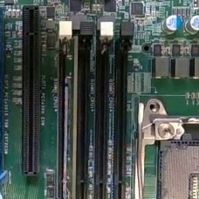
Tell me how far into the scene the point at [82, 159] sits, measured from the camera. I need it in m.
around 0.189 meters
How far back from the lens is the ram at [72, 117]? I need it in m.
around 0.188 meters
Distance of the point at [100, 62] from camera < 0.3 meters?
yep
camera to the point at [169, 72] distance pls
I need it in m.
around 0.195 meters
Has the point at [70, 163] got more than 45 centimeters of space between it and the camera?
nope
